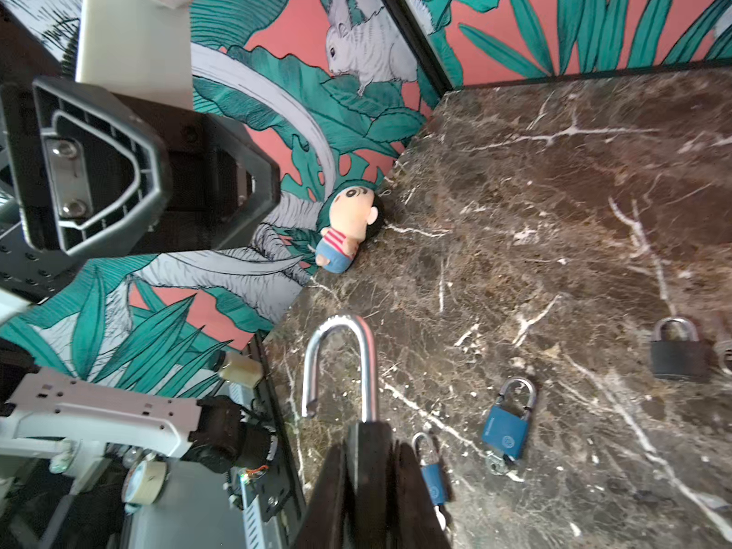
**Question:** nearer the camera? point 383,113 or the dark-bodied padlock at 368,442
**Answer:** The dark-bodied padlock at 368,442.

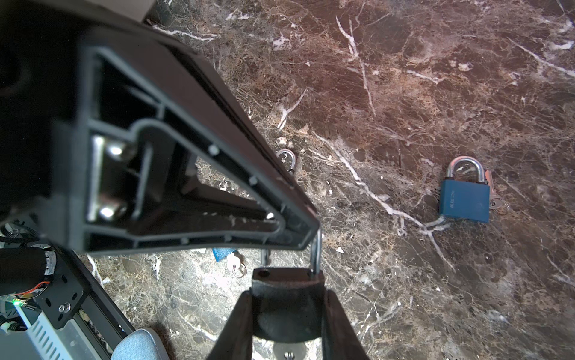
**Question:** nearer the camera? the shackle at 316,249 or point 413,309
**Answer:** The shackle at 316,249.

